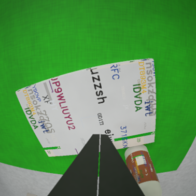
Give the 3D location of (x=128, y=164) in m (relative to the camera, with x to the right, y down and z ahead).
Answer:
(0.047, 0.100, 0.165)

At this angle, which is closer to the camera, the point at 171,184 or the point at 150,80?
the point at 150,80

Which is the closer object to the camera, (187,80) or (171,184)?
(187,80)

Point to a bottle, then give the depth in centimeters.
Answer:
(144, 175), 13.0 centimeters

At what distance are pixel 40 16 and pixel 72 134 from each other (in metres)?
0.17

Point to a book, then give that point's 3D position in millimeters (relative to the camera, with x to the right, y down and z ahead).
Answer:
(93,107), at (-6, 11, 154)

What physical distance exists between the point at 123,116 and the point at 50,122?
101 millimetres

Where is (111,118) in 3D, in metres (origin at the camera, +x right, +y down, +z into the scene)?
(0.018, 0.026, 0.159)

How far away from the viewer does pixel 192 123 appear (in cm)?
17.2

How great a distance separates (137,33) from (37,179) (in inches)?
72.82

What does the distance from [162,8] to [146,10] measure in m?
0.02

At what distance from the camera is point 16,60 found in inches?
5.54

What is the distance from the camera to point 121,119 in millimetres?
160

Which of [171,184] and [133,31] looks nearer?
[133,31]

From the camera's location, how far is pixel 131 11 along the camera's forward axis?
11.9 centimetres

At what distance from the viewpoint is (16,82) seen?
0.499 feet

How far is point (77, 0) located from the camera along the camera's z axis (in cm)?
11.5

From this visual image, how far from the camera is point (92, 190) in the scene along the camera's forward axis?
57 millimetres

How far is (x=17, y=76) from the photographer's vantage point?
14.9cm
